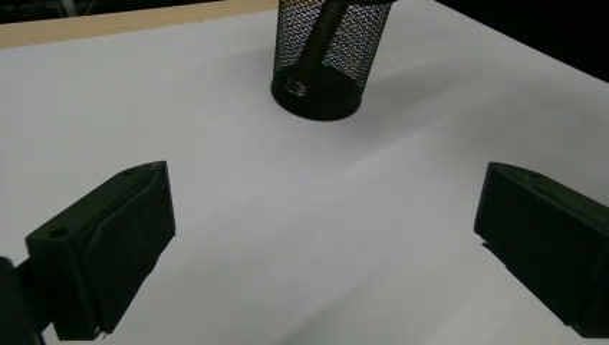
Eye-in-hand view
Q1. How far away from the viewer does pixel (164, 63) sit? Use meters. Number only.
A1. 0.29

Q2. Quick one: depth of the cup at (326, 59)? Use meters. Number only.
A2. 0.22

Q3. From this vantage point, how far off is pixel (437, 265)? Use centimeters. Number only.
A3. 19

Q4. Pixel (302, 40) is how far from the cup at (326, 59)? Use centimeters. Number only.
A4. 2

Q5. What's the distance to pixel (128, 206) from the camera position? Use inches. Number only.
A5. 3

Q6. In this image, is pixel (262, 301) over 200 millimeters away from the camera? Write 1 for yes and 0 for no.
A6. 0

